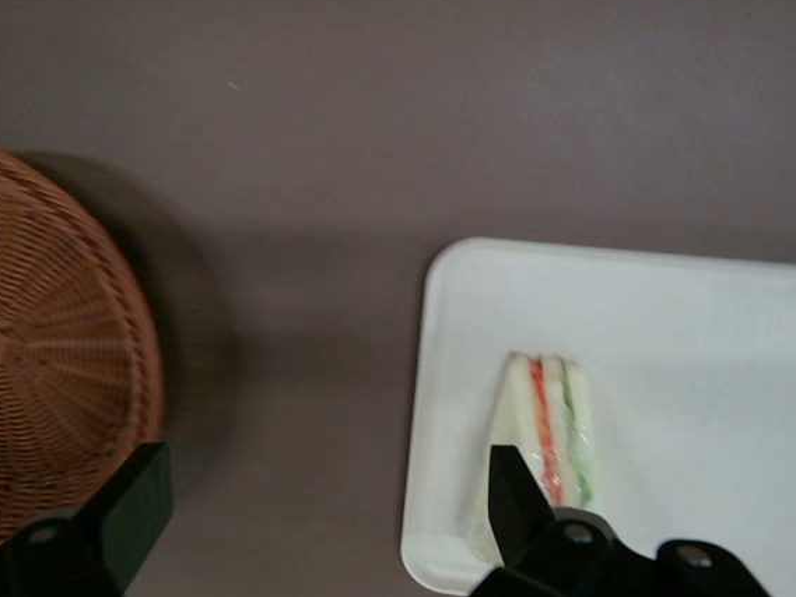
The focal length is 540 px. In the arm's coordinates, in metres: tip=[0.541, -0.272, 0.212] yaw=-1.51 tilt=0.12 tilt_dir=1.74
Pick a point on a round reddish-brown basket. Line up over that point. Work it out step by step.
Round reddish-brown basket: pixel (42, 373)
Going straight down, the gripper lands at: (392, 299)
Offset right in the picture ≈ -0.254 m
Offset up in the picture ≈ -0.056 m
Picture right, in the arm's axes = (cos(yaw), sin(yaw)) = (cos(-1.51), sin(-1.51)) = (0.061, -0.998)
Picture up, in the arm's axes = (-sin(yaw), cos(yaw)) = (0.998, 0.061)
Move = offset right · picture right + offset up · picture up = -0.254 · (0.061, -0.998) + (-0.056) · (0.998, 0.061) = (-0.071, 0.250) m
New position = tip + move = (0.541, -0.272) + (-0.071, 0.250) = (0.470, -0.022) m
Length of the move = √((-0.071)² + 0.250²) = 0.260 m
Already lined up (within 0.02 m)? 0.260 ≥ 0.02, so no
